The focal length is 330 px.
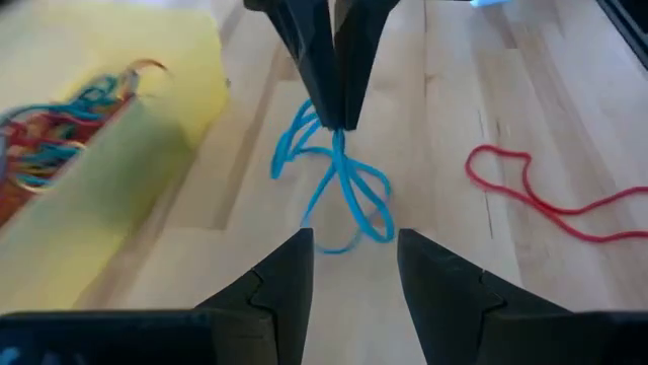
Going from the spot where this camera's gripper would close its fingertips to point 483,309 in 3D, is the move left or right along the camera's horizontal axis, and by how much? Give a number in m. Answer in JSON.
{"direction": "right", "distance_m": 0.018}

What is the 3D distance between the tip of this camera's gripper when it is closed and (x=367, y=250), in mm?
90

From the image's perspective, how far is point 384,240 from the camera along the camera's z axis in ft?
0.655

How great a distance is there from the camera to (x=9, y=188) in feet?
0.691

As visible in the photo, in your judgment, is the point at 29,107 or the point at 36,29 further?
the point at 36,29

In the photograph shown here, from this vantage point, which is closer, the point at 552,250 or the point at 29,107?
the point at 552,250

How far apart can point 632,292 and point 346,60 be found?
192mm

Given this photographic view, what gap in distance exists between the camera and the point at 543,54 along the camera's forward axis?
299 mm

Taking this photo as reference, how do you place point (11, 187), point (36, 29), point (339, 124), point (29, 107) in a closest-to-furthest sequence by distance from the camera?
point (339, 124)
point (11, 187)
point (29, 107)
point (36, 29)

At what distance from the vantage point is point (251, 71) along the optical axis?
31.1cm

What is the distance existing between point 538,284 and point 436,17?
28.8 centimetres

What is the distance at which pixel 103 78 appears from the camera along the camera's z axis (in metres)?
0.272

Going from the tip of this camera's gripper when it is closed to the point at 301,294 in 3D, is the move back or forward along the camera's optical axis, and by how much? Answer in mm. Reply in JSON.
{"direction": "back", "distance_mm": 29}

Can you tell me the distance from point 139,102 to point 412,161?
0.180m

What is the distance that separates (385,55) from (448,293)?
0.285m

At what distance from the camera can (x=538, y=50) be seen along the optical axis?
0.304 metres

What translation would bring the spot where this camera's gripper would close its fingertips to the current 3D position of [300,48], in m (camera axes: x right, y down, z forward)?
(-0.021, -0.073, 0.020)

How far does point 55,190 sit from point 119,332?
16.4 centimetres

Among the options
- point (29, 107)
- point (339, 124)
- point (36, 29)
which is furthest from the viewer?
point (36, 29)

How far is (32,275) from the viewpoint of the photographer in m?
0.158

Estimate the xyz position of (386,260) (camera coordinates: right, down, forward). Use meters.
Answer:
(0.035, 0.044, 0.192)

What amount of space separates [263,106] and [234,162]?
0.063 meters

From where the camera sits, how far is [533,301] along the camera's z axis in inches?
2.40

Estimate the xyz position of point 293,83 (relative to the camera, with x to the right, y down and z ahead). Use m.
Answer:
(-0.030, -0.092, 0.296)

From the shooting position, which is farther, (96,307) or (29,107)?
(29,107)

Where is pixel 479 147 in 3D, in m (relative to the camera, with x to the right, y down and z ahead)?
(0.111, -0.028, 0.238)

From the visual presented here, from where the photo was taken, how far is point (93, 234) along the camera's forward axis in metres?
0.186
